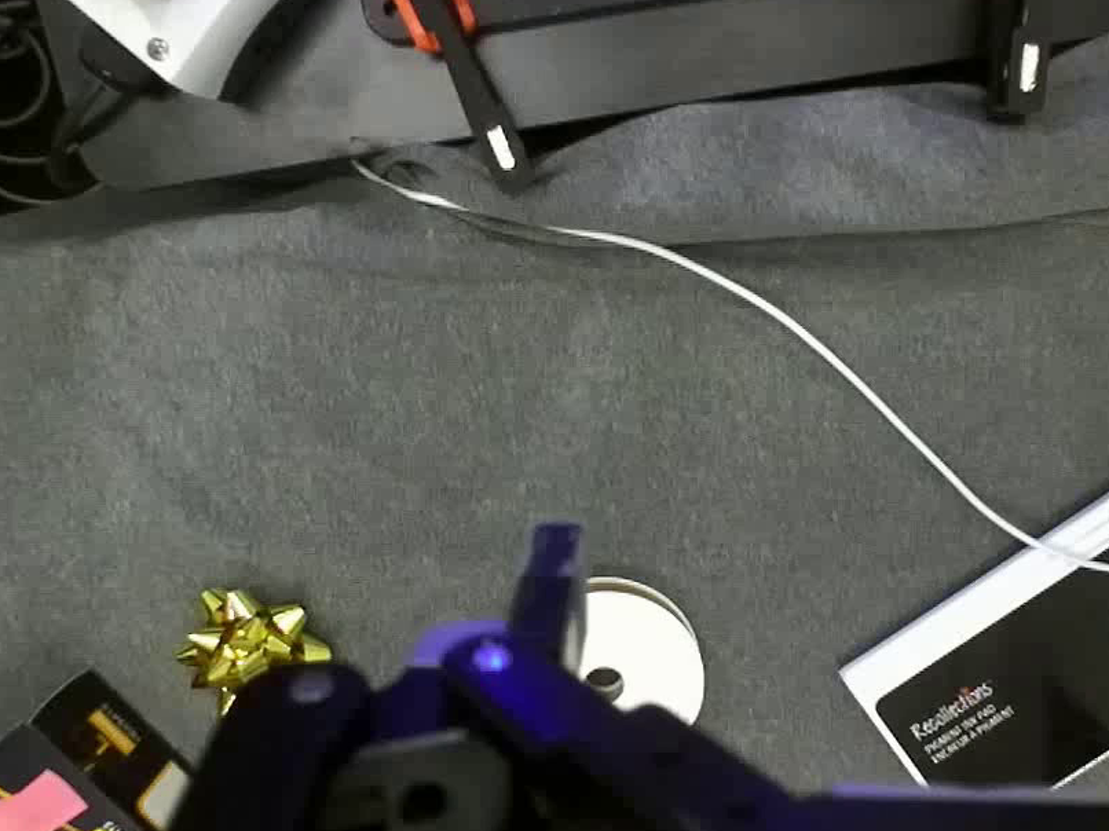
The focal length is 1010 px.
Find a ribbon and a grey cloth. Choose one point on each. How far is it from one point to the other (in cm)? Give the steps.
Ribbon: pixel (253, 639), depth ≈ 48.1 cm
Grey cloth: pixel (277, 395), depth ≈ 47.6 cm
Difference in the image plane ≈ 11.7 cm
Depth difference = 48.1 - 47.6 = 0.5 cm
Total distance = √(difference in the image plane² + depth difference²) = √(11.7² + 0.5²) = 11.7 cm
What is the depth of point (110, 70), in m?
0.410
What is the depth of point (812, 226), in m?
0.447
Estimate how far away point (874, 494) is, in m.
0.507
